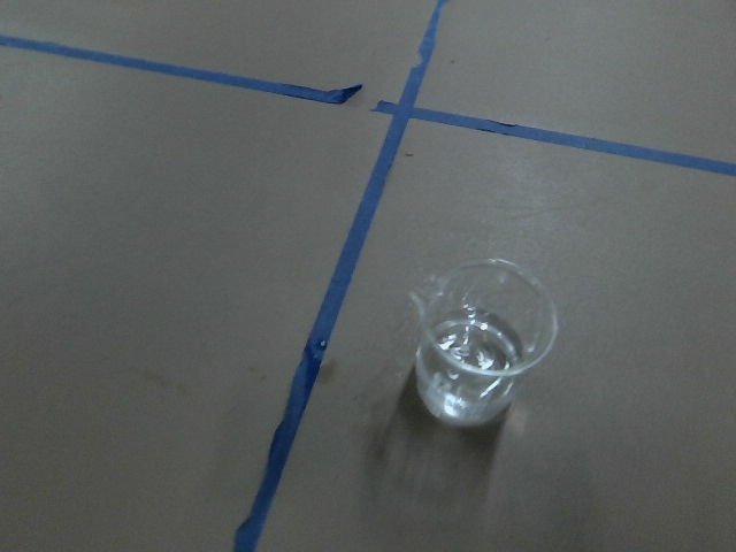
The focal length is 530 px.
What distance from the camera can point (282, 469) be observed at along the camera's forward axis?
8.74 inches

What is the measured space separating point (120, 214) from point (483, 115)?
0.741 feet

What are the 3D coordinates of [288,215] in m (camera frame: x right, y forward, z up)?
(-0.045, 0.295, 0.033)

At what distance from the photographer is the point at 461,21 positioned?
0.39m

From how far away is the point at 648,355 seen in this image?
24.9 centimetres

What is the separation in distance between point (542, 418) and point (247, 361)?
135mm

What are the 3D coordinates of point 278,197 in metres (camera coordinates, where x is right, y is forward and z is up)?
(-0.051, 0.303, 0.044)

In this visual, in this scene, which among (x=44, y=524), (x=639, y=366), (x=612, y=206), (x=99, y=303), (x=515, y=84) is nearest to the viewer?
(x=44, y=524)

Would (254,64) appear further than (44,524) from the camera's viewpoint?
Yes

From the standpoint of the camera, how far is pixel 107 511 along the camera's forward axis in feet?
0.70

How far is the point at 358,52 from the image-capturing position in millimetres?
374

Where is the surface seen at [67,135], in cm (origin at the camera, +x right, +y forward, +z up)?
(-18.9, 33.2, 8.7)

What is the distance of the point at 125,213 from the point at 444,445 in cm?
21.2

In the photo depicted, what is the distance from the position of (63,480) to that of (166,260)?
0.368 ft

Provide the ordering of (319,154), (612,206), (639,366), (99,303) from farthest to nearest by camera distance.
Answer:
(319,154) > (612,206) > (99,303) > (639,366)

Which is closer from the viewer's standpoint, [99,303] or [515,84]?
[99,303]

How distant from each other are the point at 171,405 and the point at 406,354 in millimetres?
108

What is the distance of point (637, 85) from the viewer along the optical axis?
352 millimetres

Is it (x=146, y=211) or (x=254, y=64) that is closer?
(x=146, y=211)

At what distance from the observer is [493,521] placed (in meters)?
0.21

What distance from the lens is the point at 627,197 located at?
0.30 meters

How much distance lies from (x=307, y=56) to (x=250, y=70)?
4.1 centimetres

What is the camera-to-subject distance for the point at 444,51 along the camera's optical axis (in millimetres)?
374
